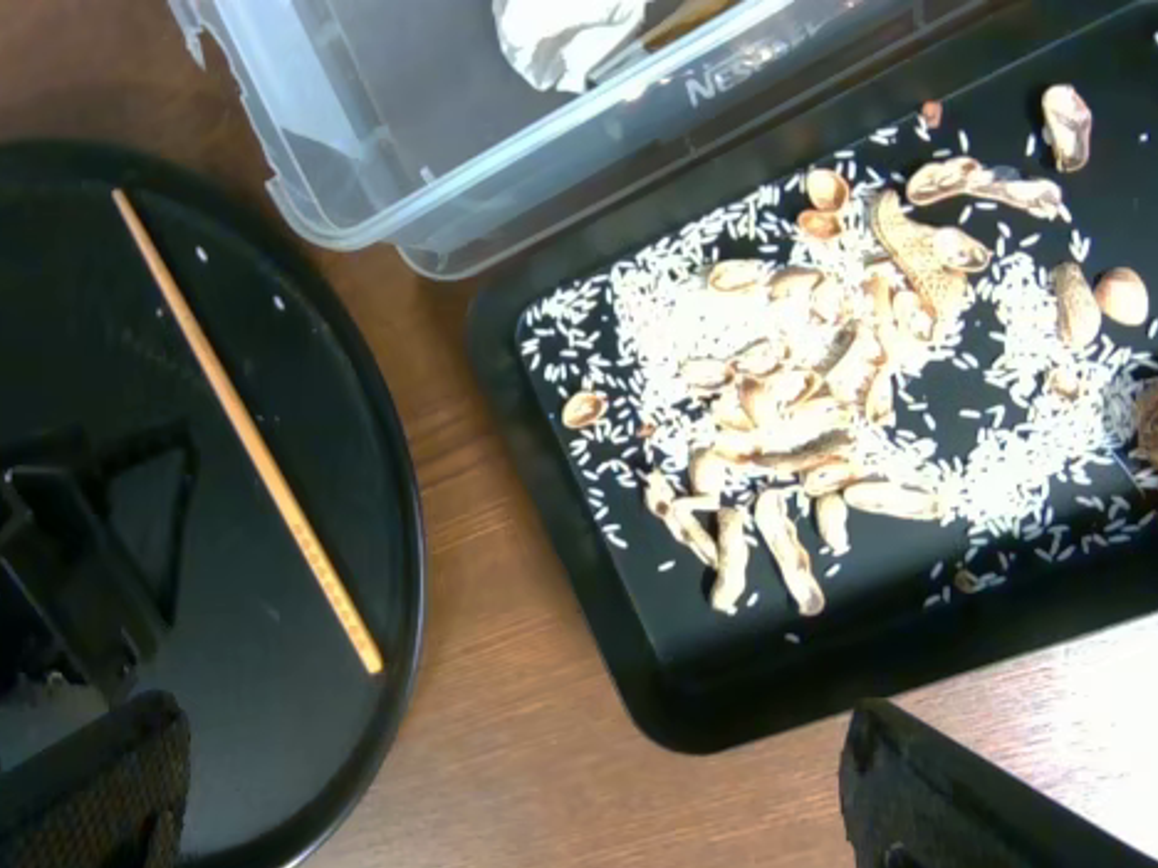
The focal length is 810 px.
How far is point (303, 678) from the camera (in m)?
0.361
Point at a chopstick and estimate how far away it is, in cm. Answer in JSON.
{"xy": [211, 367], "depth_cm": 35.2}
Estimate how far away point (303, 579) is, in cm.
35.6
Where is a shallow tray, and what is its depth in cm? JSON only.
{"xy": [723, 678], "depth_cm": 31.5}
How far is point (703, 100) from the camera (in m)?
0.280
